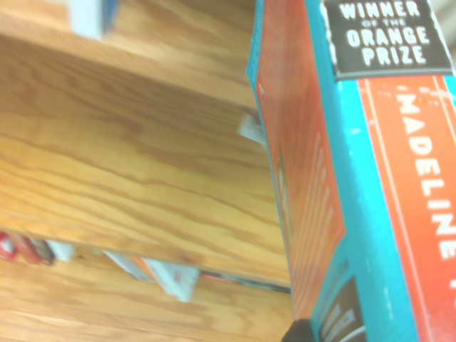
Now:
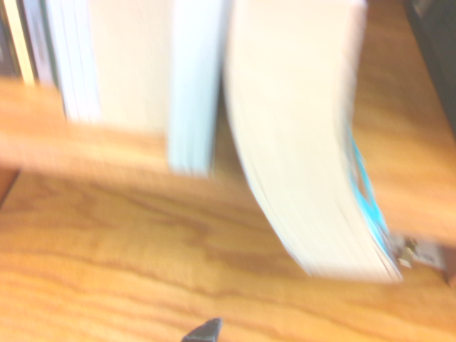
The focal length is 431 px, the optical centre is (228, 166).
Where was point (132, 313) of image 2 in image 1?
[69, 189]
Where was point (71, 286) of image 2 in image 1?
[14, 162]
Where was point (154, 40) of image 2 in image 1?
out of view
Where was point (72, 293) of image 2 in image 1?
[14, 168]
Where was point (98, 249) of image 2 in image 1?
[39, 135]
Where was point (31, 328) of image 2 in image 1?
out of view
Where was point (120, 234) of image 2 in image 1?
[60, 124]
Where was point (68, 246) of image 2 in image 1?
[11, 129]
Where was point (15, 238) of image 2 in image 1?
out of view
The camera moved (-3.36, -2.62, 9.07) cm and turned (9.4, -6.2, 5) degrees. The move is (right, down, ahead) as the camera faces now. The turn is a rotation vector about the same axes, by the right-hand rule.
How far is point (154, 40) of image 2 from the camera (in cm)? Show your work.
Match in image 1: out of view, so can't triangulate
Depth ≈ 18.1 cm
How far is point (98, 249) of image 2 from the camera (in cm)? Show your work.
Match in image 1: (39, 135)
Lens distortion: small
With the camera's turn undone = (39, 135) rotated by (-9.4, 6.2, -5) degrees = (93, 220)
Parallax in y = 220 - 249 = -29 px
Pixels from centre = 220 - 166 = 54 px
Depth = (focal length × move down - pixels from centre × move ahead) / parallax = (431 × (-2.62) - 54 × 9.07) / (-29) = (-1129.22 - 489.78) / (-29) = -1619 / (-29) = 55.8 cm
